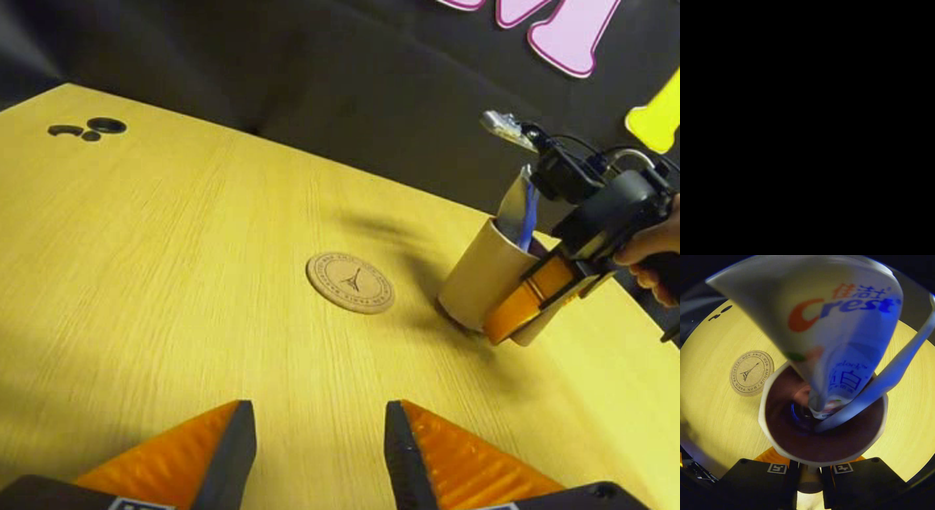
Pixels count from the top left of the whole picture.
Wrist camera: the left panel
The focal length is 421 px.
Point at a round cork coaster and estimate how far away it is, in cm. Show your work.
Position in the image: (350, 283)
Edge pixels: (307, 261), (392, 303)
Size in pixels = √((392 - 307)² + (303 - 261)²) = 95 px
Physical size ≈ 9.3 cm
Depth = focal length × physical size / size in pixels = 421 × 9.3 / 95 = 41.2 cm
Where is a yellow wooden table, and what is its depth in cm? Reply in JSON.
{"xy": [81, 264], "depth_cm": 27.7}
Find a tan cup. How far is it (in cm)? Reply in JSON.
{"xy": [482, 270], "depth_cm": 37.9}
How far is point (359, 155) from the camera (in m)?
0.689
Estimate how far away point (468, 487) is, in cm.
8.9
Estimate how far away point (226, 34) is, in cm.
52.8
